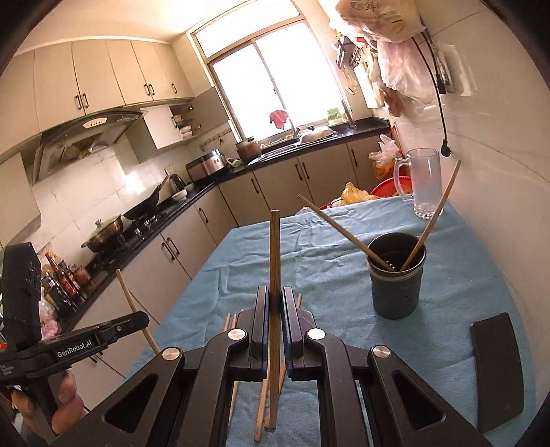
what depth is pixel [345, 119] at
161.3 centimeters.
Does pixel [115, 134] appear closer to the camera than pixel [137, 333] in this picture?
No.
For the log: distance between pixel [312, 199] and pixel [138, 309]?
139.4 centimeters.
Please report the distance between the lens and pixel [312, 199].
158.6 centimeters.
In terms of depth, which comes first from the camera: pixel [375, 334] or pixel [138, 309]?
Pixel [375, 334].
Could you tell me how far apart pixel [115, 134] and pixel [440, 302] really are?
191.4 centimeters.
